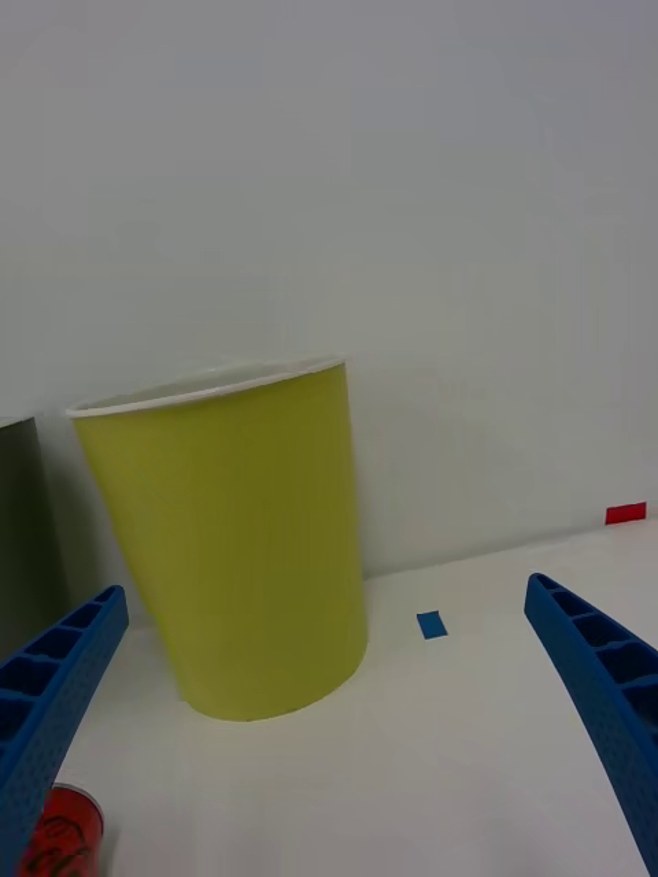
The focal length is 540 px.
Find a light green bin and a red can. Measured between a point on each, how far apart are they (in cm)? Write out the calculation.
Light green bin: at (233, 547), depth: about 33.8 cm
Red can: at (62, 832), depth: about 25.2 cm
Offset in the image plane: about 13.6 cm
Depth offset = 33.8 - 25.2 = 8.6 cm
Straight-line distance = sqrt(offset in the image plane^2 + depth offset^2) = sqrt(13.6^2 + 8.6^2) = 16.1 cm
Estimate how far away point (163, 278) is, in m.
0.456
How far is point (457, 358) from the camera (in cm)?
50.2
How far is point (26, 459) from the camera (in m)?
0.399
